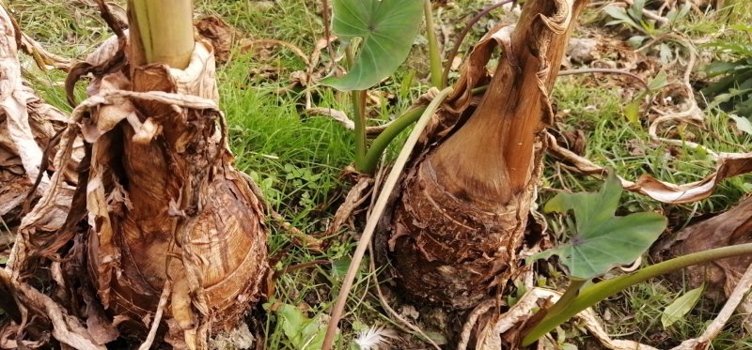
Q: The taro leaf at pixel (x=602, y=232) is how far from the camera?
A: Along the camera's viewing axis, the taro leaf at pixel (x=602, y=232) is 655 mm out.
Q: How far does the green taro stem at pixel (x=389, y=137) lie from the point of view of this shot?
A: Measured from the camera, the green taro stem at pixel (x=389, y=137) is 809 mm away.
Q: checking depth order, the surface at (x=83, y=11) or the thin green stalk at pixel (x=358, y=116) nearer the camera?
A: Out of the surface at (x=83, y=11) and the thin green stalk at pixel (x=358, y=116), closest to the camera is the thin green stalk at pixel (x=358, y=116).
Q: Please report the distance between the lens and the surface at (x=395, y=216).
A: The surface at (x=395, y=216) is at a depth of 805 mm.
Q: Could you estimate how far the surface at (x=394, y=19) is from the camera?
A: In this image, the depth of the surface at (x=394, y=19) is roughly 717 mm.
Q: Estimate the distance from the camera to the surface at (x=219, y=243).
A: From where the picture was taken, the surface at (x=219, y=243) is about 661 mm away.
